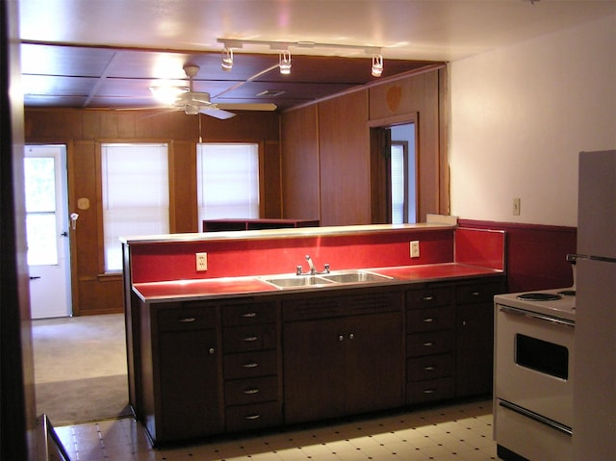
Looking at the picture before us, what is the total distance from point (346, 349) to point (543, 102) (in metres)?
1.96

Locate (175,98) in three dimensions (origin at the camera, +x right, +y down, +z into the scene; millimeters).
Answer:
(-1004, -1001, 4867)

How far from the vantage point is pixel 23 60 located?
463 cm

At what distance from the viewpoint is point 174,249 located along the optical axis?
4.06 m

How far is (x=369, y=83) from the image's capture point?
5.81 meters

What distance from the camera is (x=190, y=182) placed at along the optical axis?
7.89 metres

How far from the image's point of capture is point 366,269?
4516 mm

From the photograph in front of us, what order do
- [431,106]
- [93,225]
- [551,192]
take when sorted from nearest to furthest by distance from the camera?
[551,192], [431,106], [93,225]

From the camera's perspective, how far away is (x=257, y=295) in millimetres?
3689

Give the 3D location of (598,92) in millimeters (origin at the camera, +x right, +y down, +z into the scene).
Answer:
(1631, -774, 3605)

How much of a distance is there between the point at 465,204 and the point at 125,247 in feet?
7.97

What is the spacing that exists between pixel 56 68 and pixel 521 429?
13.6 feet

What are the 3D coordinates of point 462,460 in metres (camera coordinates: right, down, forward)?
(0.82, 1.21, 3.38)

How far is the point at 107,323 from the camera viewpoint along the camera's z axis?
279 inches

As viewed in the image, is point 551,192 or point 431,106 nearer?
point 551,192

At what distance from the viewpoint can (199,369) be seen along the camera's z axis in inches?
142

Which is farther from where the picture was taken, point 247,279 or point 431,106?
point 431,106

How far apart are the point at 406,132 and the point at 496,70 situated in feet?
11.8

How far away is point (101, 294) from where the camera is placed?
7.64 meters

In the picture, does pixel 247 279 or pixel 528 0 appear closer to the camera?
pixel 528 0

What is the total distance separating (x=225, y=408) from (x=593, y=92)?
9.05ft

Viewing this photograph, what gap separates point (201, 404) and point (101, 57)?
253 centimetres

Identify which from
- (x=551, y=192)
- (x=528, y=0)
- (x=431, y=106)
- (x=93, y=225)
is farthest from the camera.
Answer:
(x=93, y=225)
